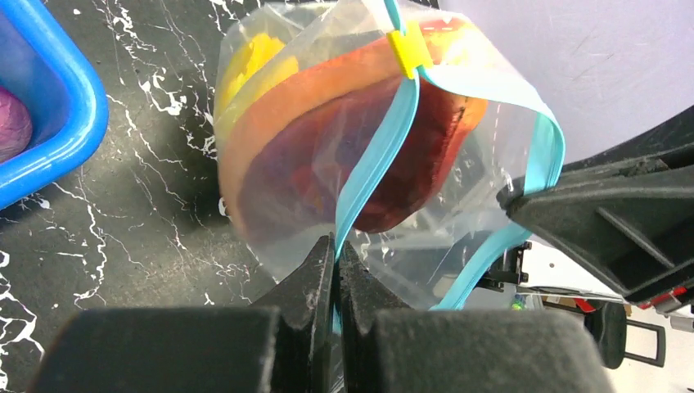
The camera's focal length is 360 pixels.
The range from the camera to the spot at pixel (614, 40) is 538 mm.
The range from the camera to the spot at pixel (122, 151) is 313 mm.
The range from the camera to the spot at pixel (60, 107) is 202 mm.
The range from the camera to the spot at pixel (205, 20) is 363 mm.
The range from the camera to the spot at pixel (193, 281) is 352 mm.
